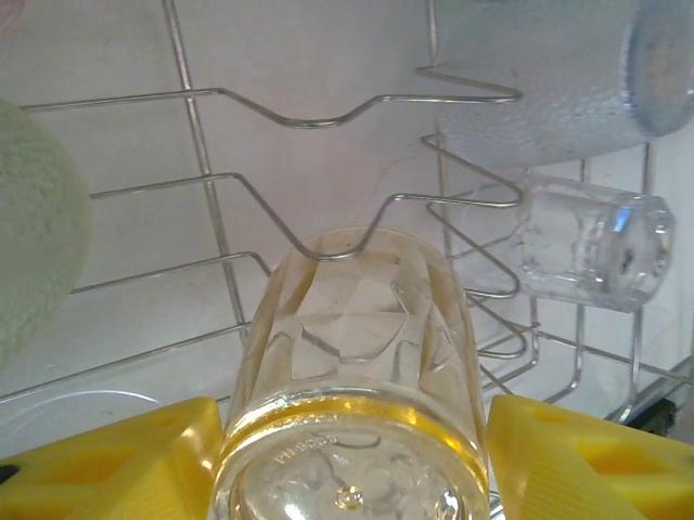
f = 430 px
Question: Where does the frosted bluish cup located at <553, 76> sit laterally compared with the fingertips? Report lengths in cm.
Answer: Best guess: 6.8 centimetres right.

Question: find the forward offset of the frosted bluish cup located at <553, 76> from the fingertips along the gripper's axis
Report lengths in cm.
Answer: Around 8.9 centimetres forward.

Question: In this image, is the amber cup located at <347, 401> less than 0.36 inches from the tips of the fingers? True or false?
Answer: False

